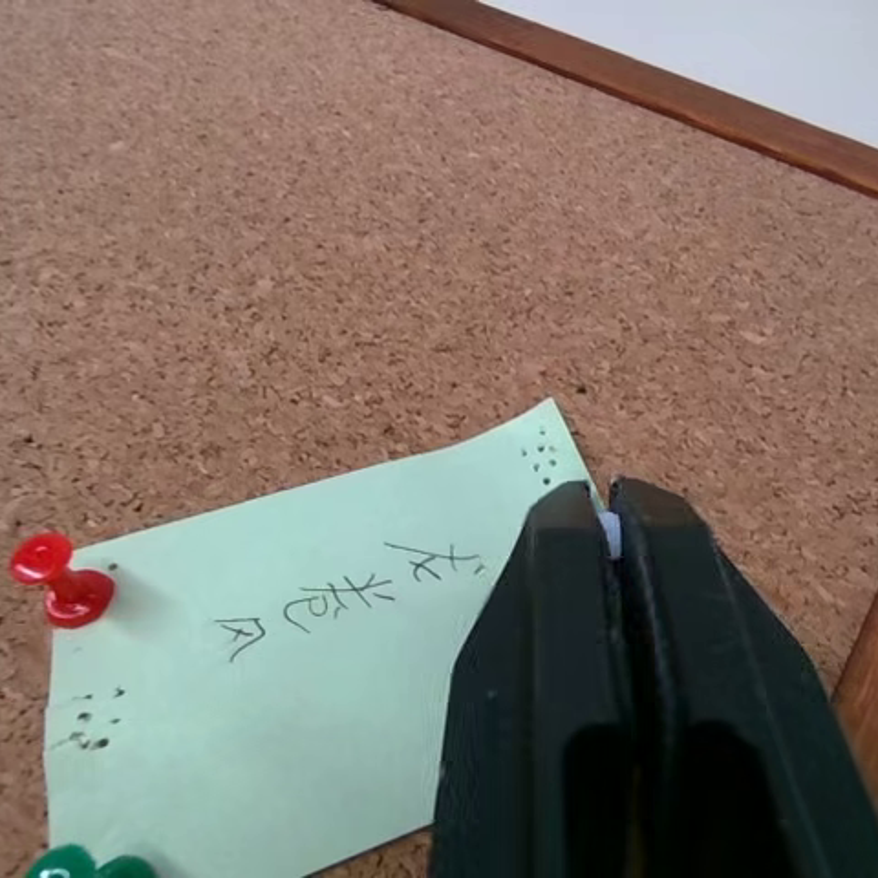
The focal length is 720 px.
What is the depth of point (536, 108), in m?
0.183
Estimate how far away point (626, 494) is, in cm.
9.5
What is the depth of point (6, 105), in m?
0.168
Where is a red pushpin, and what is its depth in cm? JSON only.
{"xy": [81, 595], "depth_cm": 9.3}
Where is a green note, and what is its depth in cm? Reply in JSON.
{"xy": [247, 714], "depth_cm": 8.8}
